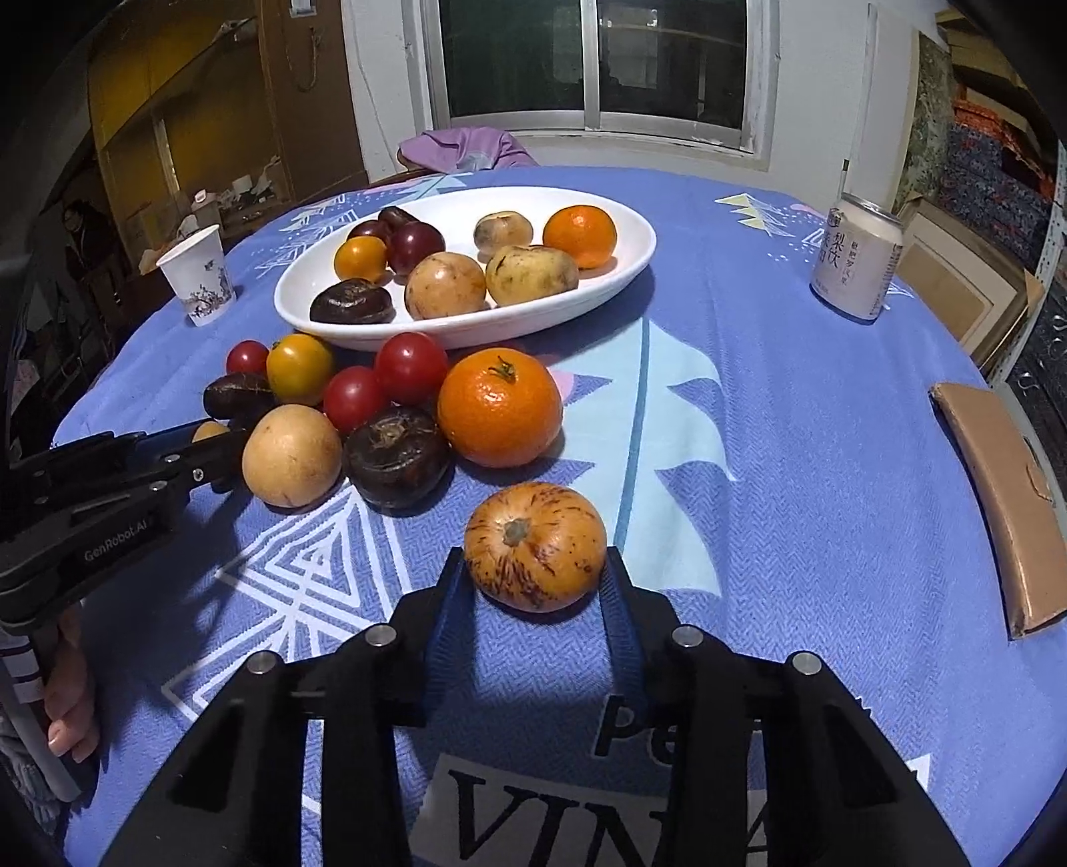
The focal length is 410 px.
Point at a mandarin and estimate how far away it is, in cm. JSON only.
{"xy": [501, 407], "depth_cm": 13.3}
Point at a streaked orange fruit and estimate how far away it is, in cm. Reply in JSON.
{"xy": [535, 545], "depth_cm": 10.2}
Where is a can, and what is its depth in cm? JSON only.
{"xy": [857, 263], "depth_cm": 20.1}
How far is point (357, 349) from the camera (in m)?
0.186
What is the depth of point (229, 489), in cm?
15.6
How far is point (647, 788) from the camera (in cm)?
7.6
